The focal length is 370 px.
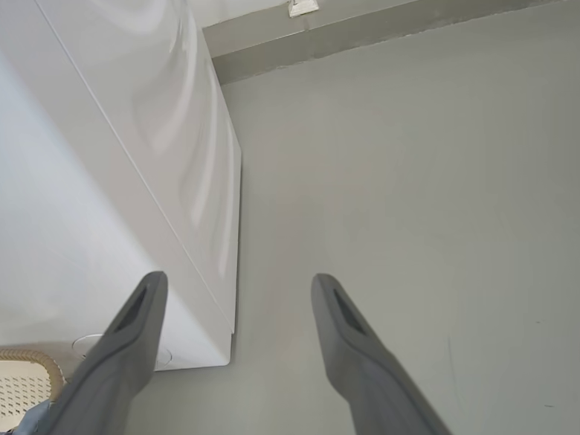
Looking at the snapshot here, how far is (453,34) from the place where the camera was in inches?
32.64

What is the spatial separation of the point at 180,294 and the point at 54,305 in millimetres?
114

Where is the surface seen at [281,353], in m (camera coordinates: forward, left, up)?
(0.417, 0.010, -0.154)

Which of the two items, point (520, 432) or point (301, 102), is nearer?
point (520, 432)

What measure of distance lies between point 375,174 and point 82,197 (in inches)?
18.03

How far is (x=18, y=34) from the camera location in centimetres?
15.7

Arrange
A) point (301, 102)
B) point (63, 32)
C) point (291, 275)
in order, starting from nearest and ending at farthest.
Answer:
point (63, 32), point (291, 275), point (301, 102)

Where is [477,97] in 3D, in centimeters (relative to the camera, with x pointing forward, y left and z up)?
(66.2, -30.6, 19.8)

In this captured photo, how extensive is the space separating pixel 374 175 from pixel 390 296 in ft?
0.690

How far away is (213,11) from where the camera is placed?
91.6cm

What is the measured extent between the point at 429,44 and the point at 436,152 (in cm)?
35.5

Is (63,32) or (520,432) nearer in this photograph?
(63,32)

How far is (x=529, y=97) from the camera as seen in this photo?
635 mm

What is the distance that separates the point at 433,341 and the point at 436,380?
3.9 centimetres

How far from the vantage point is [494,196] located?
20.23 inches

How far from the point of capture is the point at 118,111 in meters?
0.241

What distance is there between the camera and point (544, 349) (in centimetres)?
37.8

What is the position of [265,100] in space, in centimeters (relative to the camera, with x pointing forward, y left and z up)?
(81.0, 5.4, 25.4)

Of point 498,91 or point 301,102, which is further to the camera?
point 301,102

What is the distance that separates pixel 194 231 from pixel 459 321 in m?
0.288

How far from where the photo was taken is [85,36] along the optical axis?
0.213 meters

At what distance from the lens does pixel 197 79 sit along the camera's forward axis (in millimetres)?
458

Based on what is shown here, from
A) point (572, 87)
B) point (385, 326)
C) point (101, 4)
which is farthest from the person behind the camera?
point (572, 87)
